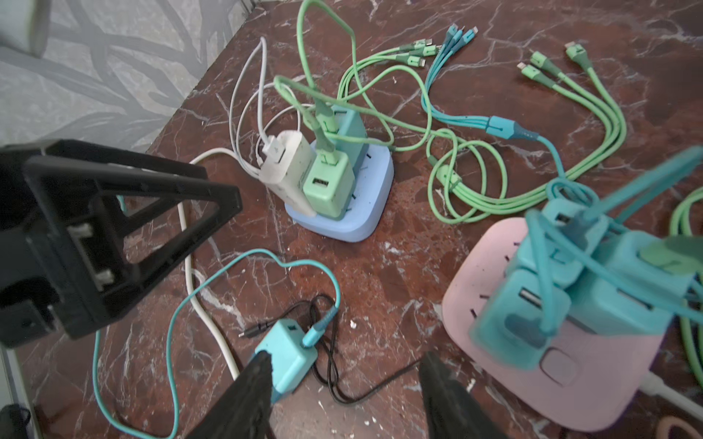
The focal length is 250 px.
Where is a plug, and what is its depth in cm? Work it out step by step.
Location: (294, 359)
Edge pixels: (265, 336), (299, 383)
Size in pixels = √((299 - 265)² + (383 - 336)²) = 58 px
Physical size ≈ 4.5 cm
Distance = focal length × physical size / size in pixels = 250 × 4.5 / 58 = 19.4 cm
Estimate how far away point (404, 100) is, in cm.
29.2
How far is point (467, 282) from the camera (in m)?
0.172
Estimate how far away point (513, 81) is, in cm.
25.2
